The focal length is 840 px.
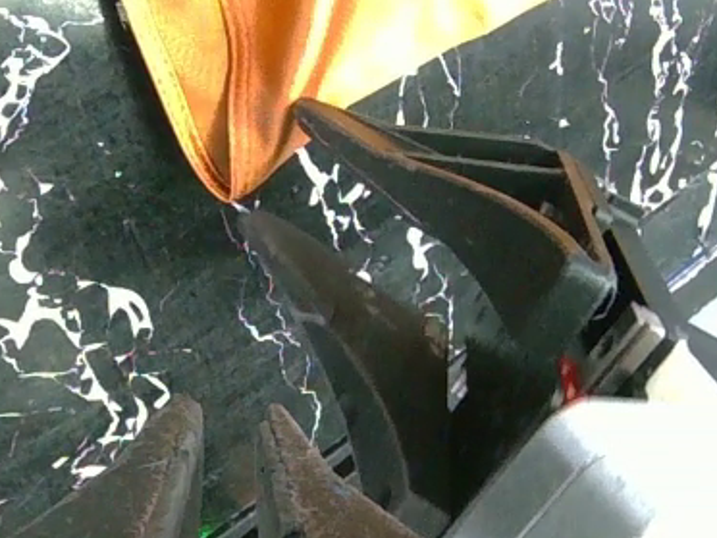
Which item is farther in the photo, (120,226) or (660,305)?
(120,226)

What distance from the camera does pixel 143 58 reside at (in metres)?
0.254

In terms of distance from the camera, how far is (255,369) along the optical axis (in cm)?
34.7

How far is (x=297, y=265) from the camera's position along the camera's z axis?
253 mm

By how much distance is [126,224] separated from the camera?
0.900 feet

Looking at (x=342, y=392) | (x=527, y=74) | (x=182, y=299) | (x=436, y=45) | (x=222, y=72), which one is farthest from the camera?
(x=527, y=74)

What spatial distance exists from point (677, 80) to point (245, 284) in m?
0.279

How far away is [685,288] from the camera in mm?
592

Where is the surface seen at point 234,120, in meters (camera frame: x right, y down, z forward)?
(-0.042, -0.049, 0.275)

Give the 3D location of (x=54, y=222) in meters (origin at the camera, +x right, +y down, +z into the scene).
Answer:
(-0.097, -0.015, 0.256)

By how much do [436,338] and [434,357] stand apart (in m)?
0.011

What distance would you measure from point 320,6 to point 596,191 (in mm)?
106

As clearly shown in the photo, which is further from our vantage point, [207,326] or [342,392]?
[207,326]

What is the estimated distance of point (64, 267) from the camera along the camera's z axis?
26.4 centimetres

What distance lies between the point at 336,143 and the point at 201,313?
105 millimetres

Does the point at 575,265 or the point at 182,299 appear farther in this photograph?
the point at 182,299

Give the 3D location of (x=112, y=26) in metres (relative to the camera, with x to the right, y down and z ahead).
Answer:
(-0.073, -0.072, 0.243)

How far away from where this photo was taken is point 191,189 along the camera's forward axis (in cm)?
28.7

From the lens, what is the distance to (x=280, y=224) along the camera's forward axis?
272 mm

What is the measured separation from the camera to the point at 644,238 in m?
0.530

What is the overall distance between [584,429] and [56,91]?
17.6cm

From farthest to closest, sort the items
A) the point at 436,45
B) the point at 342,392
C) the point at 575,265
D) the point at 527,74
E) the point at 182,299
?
the point at 527,74 → the point at 436,45 → the point at 182,299 → the point at 342,392 → the point at 575,265

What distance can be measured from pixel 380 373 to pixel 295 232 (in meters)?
0.066
